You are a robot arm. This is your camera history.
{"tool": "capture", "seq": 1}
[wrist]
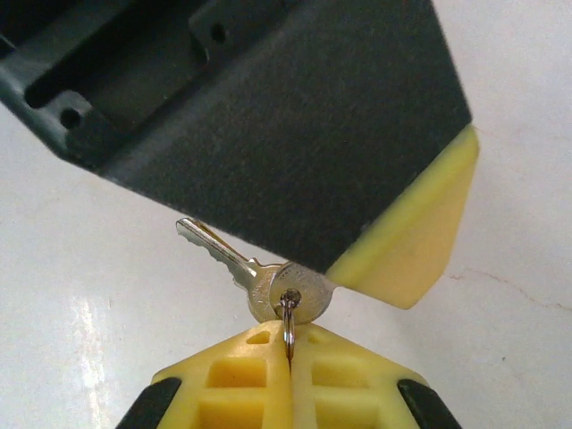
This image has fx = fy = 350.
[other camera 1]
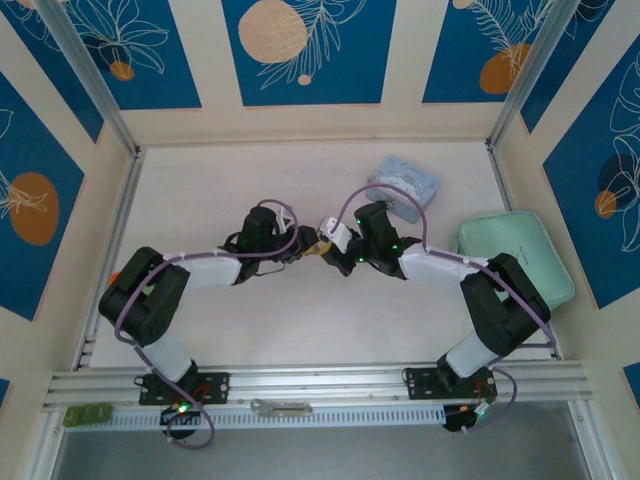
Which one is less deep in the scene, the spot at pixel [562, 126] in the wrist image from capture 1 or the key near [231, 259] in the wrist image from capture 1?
the key near [231, 259] in the wrist image from capture 1
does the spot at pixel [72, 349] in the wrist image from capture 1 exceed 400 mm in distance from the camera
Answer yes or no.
no
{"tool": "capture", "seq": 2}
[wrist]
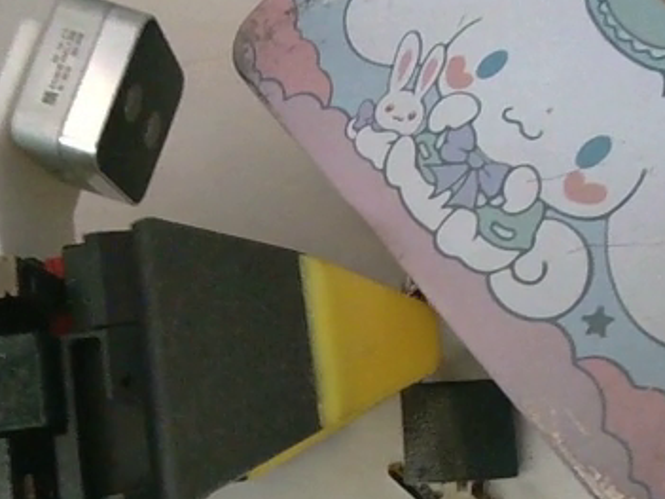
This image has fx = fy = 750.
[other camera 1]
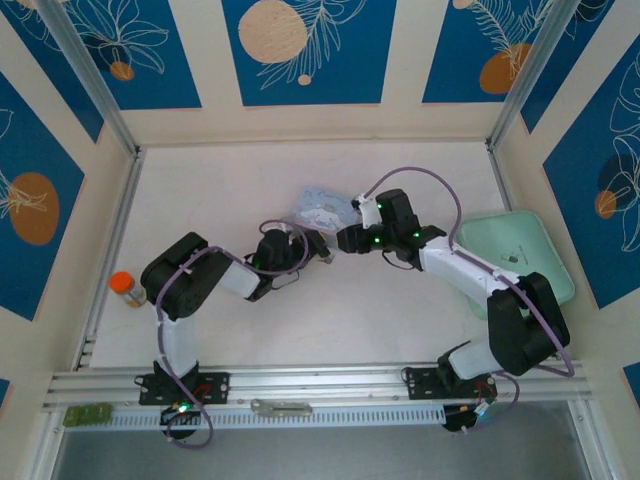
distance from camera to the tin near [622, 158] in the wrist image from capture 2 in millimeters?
~149 mm
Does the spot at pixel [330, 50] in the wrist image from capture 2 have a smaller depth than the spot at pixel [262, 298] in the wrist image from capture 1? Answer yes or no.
no
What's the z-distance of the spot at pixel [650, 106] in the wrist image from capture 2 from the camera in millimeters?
~150 mm
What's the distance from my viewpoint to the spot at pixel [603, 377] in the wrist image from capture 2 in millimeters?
~135 mm
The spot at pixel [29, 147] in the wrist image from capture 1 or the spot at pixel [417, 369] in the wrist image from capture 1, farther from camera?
the spot at pixel [29, 147] in the wrist image from capture 1
